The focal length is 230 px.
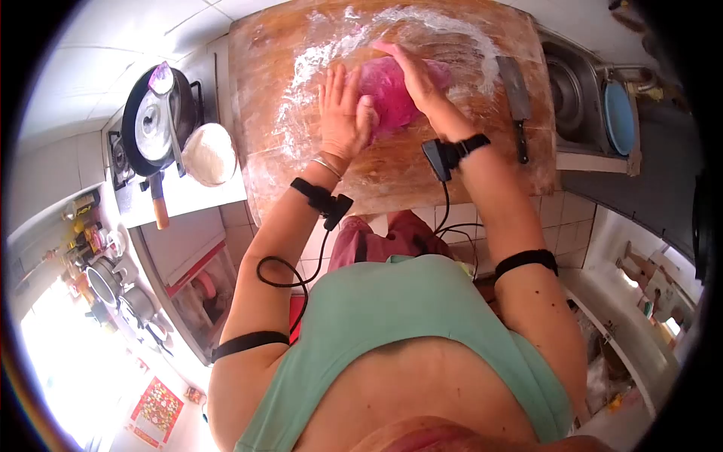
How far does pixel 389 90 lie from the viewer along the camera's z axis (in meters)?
0.37

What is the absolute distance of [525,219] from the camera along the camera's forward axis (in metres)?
0.29

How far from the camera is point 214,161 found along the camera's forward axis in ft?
1.57

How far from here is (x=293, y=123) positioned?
0.47 m

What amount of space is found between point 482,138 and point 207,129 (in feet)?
1.93

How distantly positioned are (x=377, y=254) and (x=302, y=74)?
44.1cm

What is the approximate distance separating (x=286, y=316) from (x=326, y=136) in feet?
1.02

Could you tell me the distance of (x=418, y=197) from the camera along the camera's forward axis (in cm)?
52.5

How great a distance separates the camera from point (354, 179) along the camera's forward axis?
51.2 centimetres

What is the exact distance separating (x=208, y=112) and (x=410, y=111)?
1.775 feet

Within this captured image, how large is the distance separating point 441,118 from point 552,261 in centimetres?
27.3

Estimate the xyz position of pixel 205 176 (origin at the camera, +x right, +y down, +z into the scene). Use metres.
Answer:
(-0.395, -0.132, 0.489)

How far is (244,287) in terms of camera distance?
0.29 m

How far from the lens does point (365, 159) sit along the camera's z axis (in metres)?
0.49

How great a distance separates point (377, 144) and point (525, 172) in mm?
411

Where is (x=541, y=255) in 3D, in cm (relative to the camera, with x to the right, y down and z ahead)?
(24.3, 3.7, 23.8)

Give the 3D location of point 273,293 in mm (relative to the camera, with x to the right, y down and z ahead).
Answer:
(-123, 94, 306)

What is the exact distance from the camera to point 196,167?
47.6 cm
